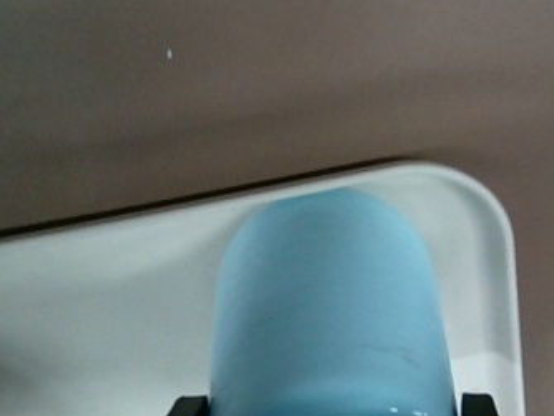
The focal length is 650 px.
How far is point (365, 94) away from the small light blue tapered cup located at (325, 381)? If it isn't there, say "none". ~94 millimeters.
